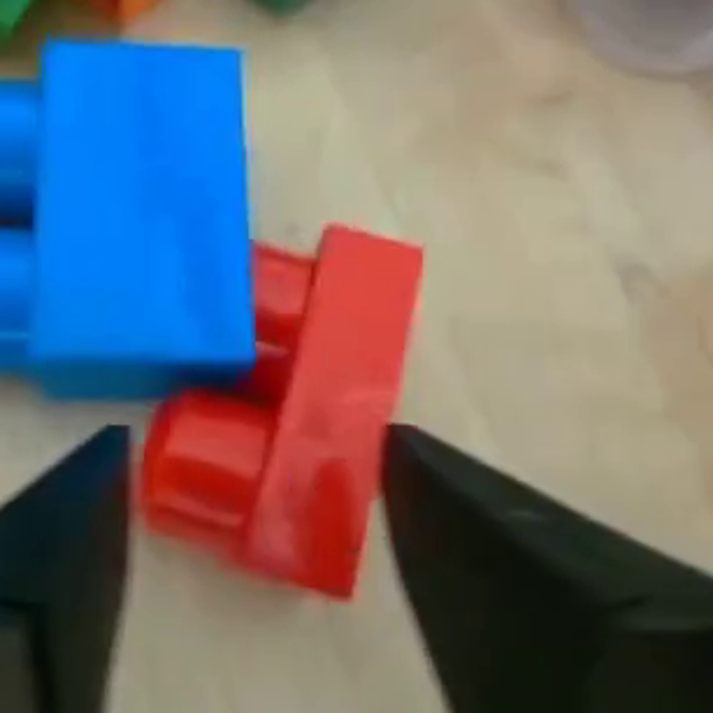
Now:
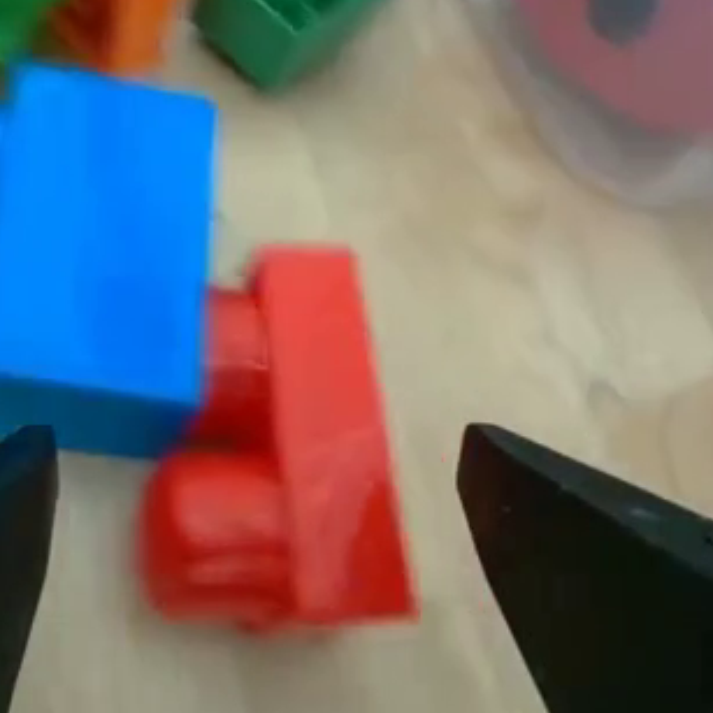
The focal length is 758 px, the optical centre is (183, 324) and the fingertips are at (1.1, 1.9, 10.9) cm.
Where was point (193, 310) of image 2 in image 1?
[242, 277]
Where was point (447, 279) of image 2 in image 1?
[477, 180]
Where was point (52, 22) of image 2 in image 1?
out of view
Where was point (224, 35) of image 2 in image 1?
out of view
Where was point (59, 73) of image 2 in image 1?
[82, 45]
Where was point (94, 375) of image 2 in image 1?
[153, 349]
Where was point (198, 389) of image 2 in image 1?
[252, 350]
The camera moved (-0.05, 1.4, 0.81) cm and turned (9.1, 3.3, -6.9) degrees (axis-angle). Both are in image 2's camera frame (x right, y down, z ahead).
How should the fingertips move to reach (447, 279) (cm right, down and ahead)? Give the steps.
Match in image 1: (477, 180)
Lens distortion: small
Without the rotation = (477, 180) rotated by (-9.1, -3.3, 6.9) degrees = (432, 336)
Parallax in y = 336 - 279 = 57 px
Pixels from centre = 336 - 324 = 12 px
Depth = (focal length * move down - pixels from centre * move ahead) / parallax = (758 * 1.4 - 12 * 0.81) / 57 = (1061.2 - 9.72) / 57 = 1051.48 / 57 = 18.4 cm
Right of the camera = (x - centre x) * depth / focal length = (447 - 183) * 18.4 / 758 = 6.4 cm
Down from the camera = (y - centre y) * depth / focal length = (279 - 324) * 18.4 / 758 = -1.1 cm
Offset = (right, down, depth) - fingertips = (6.4, -1.1, 18.4) - (1.1, 1.9, 10.9) = (5.3, -3.0, 7.5) cm
Between the fingers? no
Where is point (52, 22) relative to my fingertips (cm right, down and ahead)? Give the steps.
Match in image 1: out of view, so can't triangulate
Depth by eye ≈ 18.2 cm
Right of the camera = (x - centre x) * depth / focal length = (52 - 183) * 18.2 / 758 = -3.1 cm
Down from the camera = (y - centre y) * depth / focal length = (22 - 324) * 18.2 / 758 = -7.3 cm
Offset = (right, down, depth) - fingertips = (-3.1, -7.3, 18.2) - (1.1, 1.9, 10.9) = (-4.2, -9.2, 7.3) cm
Between the fingers? no
